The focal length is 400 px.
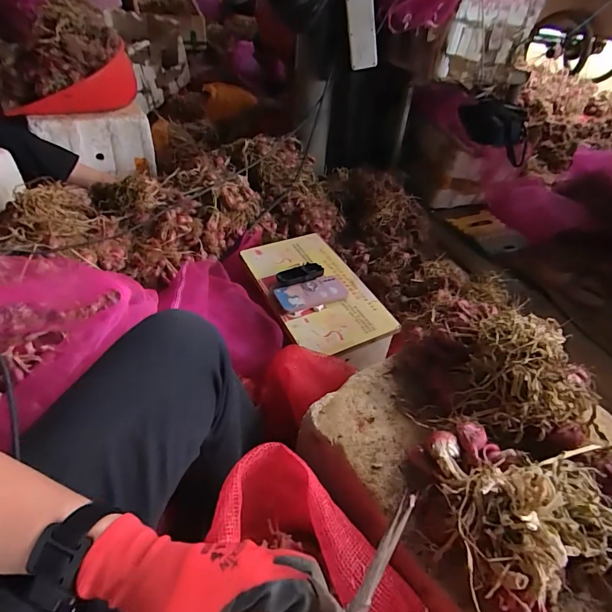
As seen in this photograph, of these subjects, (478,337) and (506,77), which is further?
(506,77)

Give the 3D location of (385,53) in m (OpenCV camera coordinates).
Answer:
(0.256, -0.817, 1.288)

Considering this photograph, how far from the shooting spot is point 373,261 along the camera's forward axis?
47.24 inches

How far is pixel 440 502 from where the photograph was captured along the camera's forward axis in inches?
18.41

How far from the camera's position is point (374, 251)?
4.243 feet

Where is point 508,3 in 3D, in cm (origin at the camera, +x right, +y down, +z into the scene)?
(63.3, -94.5, 124.4)

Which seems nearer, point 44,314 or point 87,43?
point 44,314

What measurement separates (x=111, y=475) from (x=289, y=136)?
1.309 metres

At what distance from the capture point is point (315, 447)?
586 millimetres

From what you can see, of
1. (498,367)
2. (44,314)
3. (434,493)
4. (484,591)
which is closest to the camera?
(484,591)

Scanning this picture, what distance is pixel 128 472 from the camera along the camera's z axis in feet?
1.201

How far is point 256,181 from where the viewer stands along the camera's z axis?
1348 mm

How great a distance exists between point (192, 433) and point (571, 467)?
424 millimetres

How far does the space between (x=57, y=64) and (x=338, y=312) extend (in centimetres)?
121.9

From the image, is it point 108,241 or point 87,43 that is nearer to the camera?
point 108,241

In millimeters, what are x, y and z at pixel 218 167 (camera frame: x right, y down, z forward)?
(-292, -464, 1330)

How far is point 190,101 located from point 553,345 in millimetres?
2092

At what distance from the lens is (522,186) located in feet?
5.808

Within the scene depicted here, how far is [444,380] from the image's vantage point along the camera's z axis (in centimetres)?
60.0

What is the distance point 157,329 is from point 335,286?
0.588 meters

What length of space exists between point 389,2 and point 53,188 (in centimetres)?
110.5

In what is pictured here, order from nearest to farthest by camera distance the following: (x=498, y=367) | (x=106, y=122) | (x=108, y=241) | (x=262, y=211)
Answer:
(x=498, y=367), (x=108, y=241), (x=262, y=211), (x=106, y=122)

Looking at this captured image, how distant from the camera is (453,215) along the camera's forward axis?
177.3 centimetres
